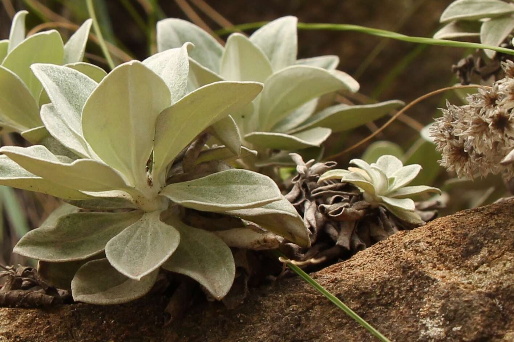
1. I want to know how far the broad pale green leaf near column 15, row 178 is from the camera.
303 mm.
